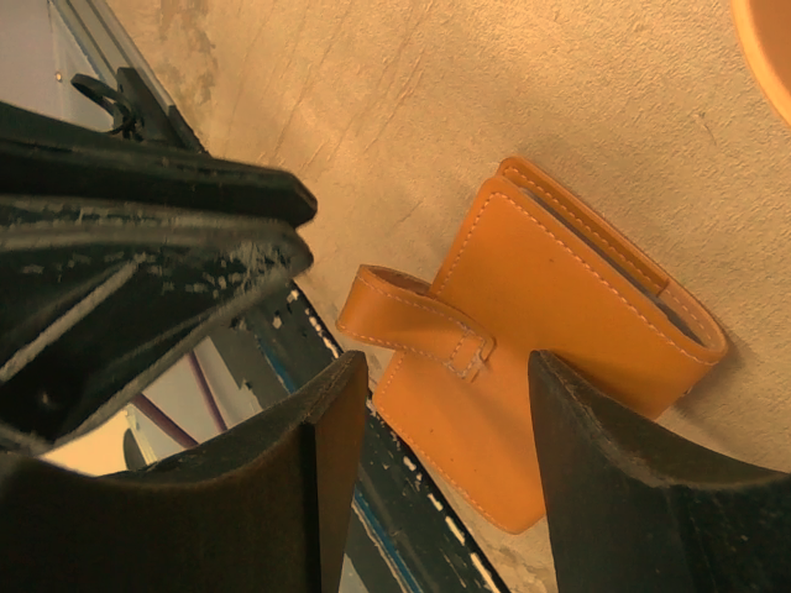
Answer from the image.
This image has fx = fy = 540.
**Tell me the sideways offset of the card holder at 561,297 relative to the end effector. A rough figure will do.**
3cm to the right, approximately.

